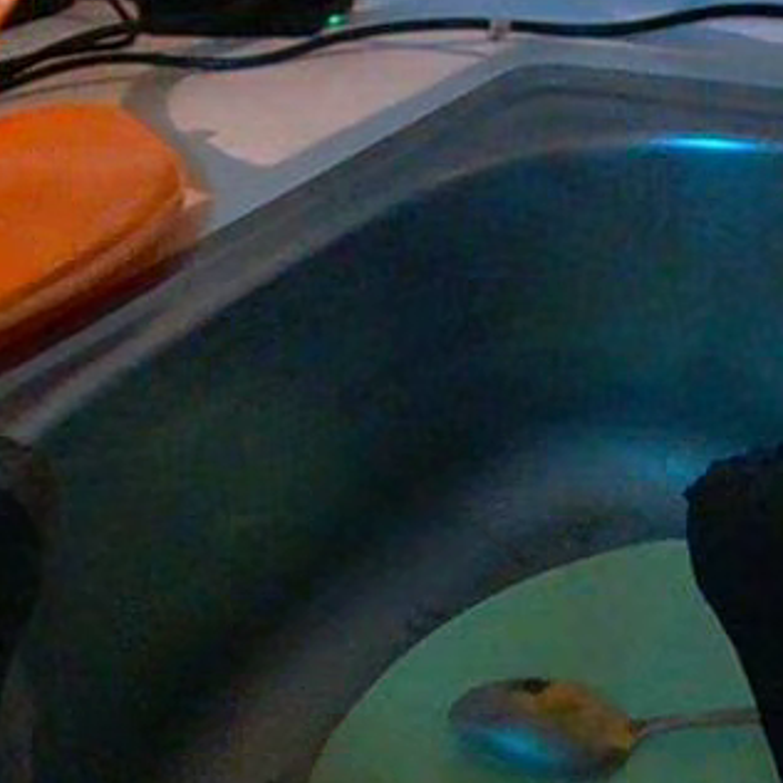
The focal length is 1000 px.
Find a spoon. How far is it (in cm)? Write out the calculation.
Location: (548, 729)
Opposite edges: (596, 776), (607, 700)
Apparent size = sqrt((607 - 596)^2 + (776 - 700)^2) = 77 px
Physical size ≈ 2.7 cm
Distance = focal length * physical size / apparent size = 1000 * 2.7 / 77 = 35.1 cm
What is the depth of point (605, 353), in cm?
42.8
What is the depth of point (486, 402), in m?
0.431
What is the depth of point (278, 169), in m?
0.417
